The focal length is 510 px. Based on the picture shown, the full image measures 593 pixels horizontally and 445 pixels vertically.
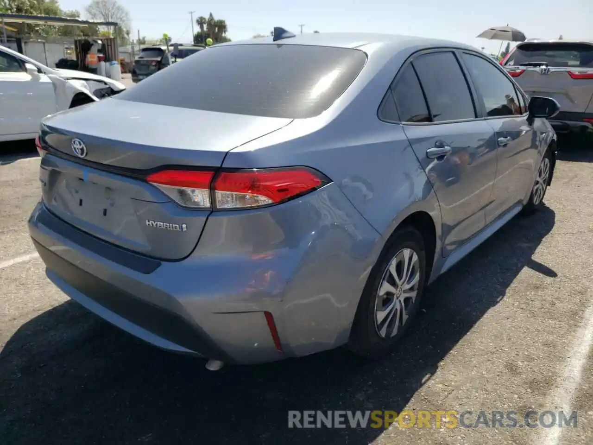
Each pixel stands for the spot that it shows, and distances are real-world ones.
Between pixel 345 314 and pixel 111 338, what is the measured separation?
1.39 metres

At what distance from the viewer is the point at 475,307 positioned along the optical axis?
3277 mm

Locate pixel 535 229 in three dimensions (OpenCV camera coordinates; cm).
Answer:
(222, 6, 471)

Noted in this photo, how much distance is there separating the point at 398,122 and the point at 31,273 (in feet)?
8.87

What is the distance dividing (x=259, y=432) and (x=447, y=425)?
83cm

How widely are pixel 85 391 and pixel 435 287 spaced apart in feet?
7.54

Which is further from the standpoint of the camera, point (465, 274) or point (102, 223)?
point (465, 274)

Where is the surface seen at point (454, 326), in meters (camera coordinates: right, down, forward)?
(0.95, 0.62, 3.04)

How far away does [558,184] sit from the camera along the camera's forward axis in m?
6.30

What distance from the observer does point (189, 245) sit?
75.2 inches

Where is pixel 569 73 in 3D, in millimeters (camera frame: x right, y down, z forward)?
(3995, -2182, 7426)

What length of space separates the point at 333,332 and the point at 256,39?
197 centimetres

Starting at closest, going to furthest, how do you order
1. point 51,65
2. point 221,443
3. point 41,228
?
point 221,443 < point 41,228 < point 51,65

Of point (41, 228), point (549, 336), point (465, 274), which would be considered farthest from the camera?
point (465, 274)

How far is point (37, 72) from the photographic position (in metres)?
7.21

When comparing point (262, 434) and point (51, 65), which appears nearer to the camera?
point (262, 434)

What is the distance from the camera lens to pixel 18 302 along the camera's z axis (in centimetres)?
314

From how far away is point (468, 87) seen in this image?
328cm

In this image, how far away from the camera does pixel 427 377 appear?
2566 millimetres

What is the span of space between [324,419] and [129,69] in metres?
36.9

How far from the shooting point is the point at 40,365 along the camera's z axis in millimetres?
2557

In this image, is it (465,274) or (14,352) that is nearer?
(14,352)

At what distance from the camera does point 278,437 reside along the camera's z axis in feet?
7.06
